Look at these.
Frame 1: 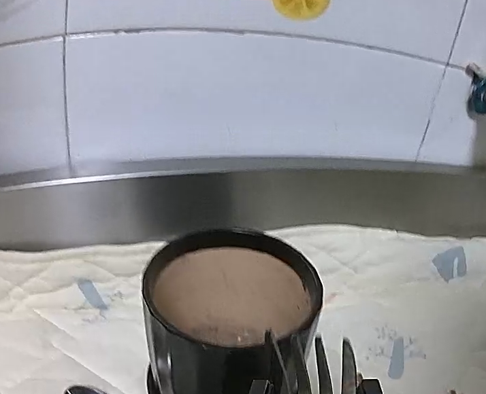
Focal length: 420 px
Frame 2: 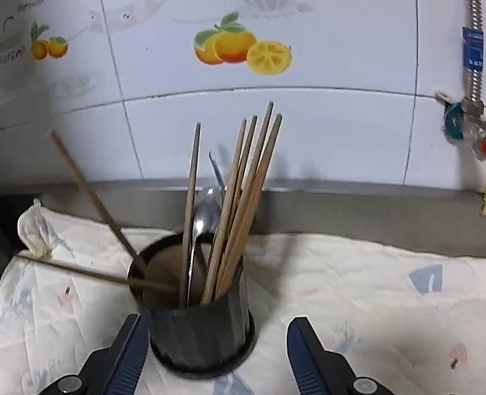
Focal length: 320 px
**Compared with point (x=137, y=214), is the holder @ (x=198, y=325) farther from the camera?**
no

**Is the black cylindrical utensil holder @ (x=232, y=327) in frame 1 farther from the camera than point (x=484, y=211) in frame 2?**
no

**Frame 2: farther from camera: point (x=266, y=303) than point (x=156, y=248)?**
yes

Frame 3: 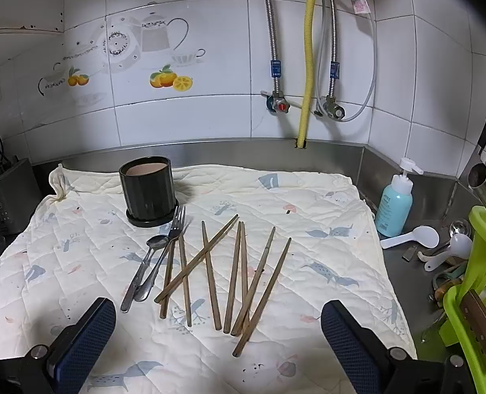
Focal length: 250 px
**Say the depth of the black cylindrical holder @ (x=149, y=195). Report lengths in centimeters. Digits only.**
42.8

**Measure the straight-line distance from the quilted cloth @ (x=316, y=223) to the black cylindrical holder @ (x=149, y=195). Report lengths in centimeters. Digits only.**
32.2

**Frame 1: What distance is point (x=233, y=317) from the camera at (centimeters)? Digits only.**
27.2

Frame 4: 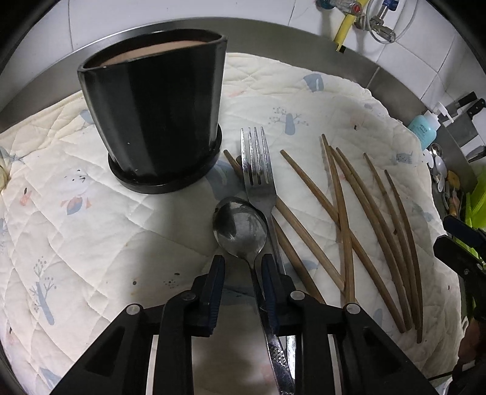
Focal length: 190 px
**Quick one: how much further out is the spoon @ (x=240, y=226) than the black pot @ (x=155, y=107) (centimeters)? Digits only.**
5.9

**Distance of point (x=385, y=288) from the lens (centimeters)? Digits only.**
13.2

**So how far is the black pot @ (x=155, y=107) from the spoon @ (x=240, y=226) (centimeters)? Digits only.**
10.0

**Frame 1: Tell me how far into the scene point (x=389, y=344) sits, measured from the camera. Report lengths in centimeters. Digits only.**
33.5

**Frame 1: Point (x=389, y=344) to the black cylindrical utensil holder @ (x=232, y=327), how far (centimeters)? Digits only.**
15.6

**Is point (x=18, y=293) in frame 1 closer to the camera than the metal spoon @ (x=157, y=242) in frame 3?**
yes

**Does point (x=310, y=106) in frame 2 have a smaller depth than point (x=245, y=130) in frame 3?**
yes

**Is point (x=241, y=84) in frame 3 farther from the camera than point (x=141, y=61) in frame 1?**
yes

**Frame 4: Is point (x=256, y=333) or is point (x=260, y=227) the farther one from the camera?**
point (x=260, y=227)

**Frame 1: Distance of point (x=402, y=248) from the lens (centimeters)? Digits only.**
40.2

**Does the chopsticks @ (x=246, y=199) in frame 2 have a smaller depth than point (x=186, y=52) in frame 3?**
yes

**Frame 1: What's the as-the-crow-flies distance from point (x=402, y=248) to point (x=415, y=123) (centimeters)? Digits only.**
12.9

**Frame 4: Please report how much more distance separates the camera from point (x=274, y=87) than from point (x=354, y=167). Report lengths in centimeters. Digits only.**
4.1

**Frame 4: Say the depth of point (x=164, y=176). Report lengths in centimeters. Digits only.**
13.6

